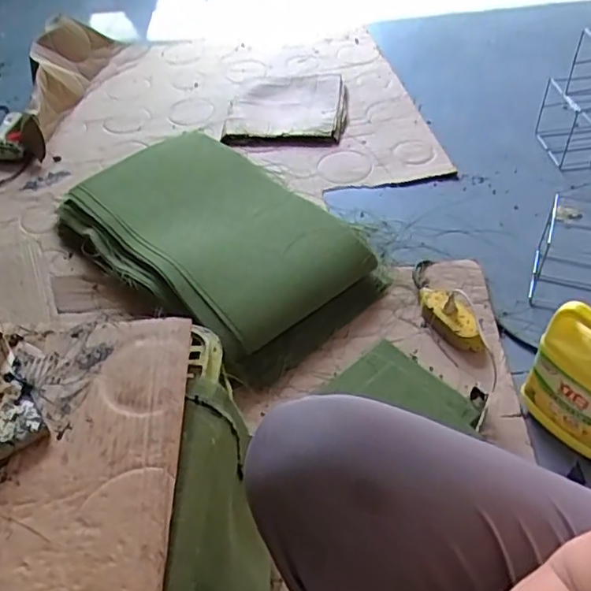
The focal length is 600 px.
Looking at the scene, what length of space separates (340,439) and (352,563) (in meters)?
0.077

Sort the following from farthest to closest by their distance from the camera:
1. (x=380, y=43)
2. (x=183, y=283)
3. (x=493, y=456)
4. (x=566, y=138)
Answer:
(x=380, y=43) → (x=566, y=138) → (x=183, y=283) → (x=493, y=456)

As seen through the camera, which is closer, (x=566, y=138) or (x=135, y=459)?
(x=135, y=459)

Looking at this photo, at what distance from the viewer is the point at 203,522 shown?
55.2cm

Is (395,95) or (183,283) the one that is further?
(395,95)

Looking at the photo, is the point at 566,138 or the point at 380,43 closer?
the point at 566,138

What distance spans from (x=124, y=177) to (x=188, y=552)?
846mm

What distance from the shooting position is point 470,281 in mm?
1066

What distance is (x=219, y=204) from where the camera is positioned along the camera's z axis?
3.757 feet

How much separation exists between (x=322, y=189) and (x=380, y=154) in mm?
169

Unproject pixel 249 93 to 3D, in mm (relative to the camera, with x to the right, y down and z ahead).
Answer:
(-116, -507, 1509)

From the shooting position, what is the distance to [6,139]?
1.407m

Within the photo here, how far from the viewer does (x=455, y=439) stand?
43.8 cm

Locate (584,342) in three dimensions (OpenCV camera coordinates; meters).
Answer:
(0.366, 0.059, 0.762)

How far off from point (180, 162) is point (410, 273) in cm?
51.5

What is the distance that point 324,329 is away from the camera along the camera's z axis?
103.3 centimetres

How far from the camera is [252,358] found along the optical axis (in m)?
0.954

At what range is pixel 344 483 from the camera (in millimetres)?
375

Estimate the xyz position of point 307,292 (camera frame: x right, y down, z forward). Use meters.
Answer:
(0.022, -0.005, 1.068)

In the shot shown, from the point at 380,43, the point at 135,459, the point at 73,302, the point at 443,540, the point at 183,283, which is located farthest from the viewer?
the point at 380,43

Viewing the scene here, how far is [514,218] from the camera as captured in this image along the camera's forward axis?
1.179 meters

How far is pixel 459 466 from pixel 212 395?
28.0 cm

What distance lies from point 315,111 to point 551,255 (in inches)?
25.31
